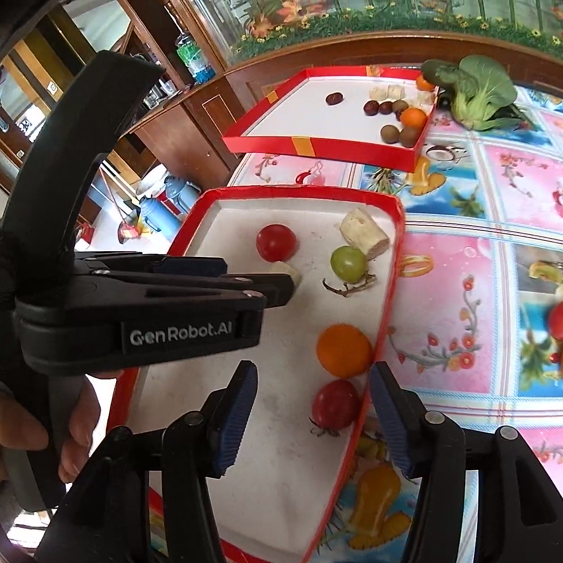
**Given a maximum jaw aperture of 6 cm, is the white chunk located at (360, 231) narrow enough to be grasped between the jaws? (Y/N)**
Y

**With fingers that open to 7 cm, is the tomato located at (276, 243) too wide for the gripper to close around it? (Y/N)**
N

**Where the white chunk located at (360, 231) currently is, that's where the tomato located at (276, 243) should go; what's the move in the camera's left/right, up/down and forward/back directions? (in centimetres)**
Right 6.4 cm; up 0.6 cm; back 1.5 cm

